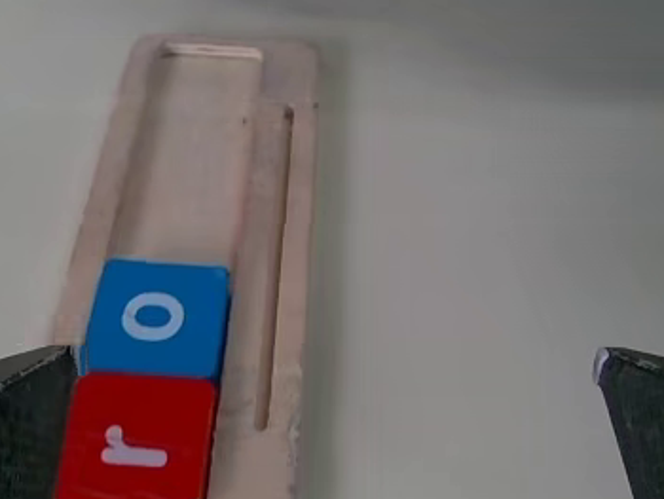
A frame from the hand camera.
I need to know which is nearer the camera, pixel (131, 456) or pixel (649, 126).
Pixel (131, 456)
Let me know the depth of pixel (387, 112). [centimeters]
23.3 cm
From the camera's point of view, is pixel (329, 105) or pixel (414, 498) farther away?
Pixel (329, 105)
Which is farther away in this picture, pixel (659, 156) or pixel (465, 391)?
Pixel (659, 156)
